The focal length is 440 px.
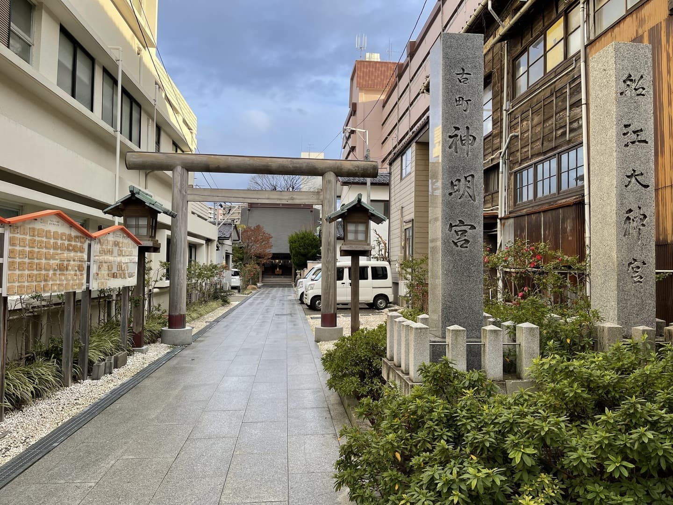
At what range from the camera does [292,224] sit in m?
43.2

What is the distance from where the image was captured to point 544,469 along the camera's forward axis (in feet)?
8.28

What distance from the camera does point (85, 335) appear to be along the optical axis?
6.38 metres

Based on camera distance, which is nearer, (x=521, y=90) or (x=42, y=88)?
(x=42, y=88)

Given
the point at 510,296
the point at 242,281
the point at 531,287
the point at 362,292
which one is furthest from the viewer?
the point at 242,281

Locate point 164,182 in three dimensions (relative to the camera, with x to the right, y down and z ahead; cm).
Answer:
(-596, -242, 1515)

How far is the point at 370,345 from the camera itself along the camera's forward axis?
18.0 ft

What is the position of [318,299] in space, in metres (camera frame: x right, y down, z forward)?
(-0.77, 1.93, 18.19)

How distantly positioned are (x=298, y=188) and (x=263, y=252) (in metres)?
17.2

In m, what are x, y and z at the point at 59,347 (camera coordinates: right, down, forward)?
(-4.12, 1.41, 6.51)

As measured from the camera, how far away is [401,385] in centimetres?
411

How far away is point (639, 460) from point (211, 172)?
10130mm

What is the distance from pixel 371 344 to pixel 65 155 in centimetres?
645

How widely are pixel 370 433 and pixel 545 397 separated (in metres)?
1.15

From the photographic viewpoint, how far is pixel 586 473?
2.14 meters

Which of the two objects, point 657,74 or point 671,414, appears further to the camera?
point 657,74

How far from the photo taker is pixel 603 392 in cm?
277

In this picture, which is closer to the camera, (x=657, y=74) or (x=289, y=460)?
(x=289, y=460)

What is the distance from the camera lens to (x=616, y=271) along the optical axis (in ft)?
16.0

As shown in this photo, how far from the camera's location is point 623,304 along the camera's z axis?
486 cm

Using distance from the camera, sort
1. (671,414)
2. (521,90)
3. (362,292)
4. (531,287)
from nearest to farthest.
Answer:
(671,414), (531,287), (521,90), (362,292)

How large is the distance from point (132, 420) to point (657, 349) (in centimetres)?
572

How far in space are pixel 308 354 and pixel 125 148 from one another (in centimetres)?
711
